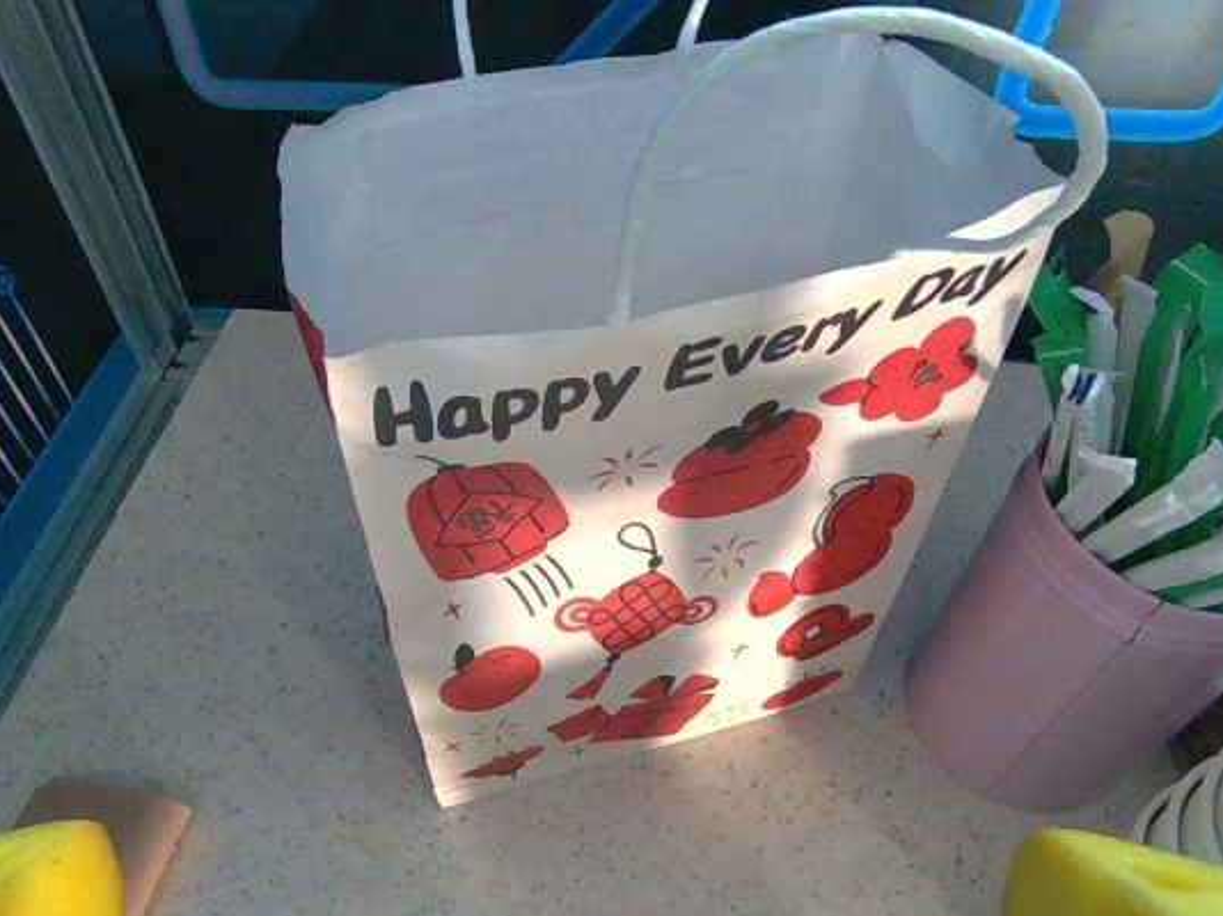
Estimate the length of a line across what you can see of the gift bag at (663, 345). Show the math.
Real span ~ 20.1 cm
Opposite edges: (339, 438), (1048, 236)
Apparent span = sqrt((1048 - 339)**2 + (438 - 236)**2) = 737 px
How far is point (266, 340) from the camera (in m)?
0.622
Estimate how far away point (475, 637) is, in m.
0.303
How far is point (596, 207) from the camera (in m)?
0.314
